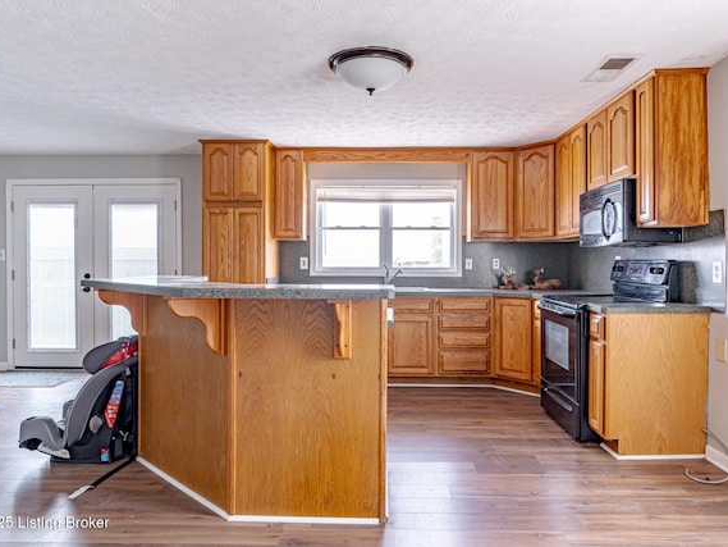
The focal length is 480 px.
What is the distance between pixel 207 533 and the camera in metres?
1.94

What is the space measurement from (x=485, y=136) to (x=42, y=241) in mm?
4504

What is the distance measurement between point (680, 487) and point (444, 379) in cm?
218

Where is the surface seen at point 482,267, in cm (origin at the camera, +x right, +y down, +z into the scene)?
(120, -6, 479)

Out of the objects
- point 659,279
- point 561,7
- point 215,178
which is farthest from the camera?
point 215,178

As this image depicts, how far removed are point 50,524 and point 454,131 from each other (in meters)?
3.55

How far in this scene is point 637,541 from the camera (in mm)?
1879

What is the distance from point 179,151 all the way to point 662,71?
4.07m

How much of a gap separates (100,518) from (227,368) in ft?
2.80

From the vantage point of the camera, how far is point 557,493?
227cm

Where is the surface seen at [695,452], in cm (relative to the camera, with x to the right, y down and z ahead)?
(187, 101, 267)

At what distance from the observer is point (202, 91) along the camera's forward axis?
3065 millimetres

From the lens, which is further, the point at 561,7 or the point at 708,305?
the point at 708,305

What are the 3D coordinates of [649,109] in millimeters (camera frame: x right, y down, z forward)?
(1659, -952, 2747)

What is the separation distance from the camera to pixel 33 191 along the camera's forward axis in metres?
4.97

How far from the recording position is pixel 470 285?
4797mm

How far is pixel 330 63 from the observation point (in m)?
2.59

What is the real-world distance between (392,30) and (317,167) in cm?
262

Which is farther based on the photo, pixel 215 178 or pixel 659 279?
pixel 215 178

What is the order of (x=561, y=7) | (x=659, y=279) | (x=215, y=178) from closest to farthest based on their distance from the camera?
1. (x=561, y=7)
2. (x=659, y=279)
3. (x=215, y=178)

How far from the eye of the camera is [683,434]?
2.67 meters

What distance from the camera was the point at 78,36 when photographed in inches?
92.7

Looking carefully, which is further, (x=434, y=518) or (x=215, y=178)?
(x=215, y=178)
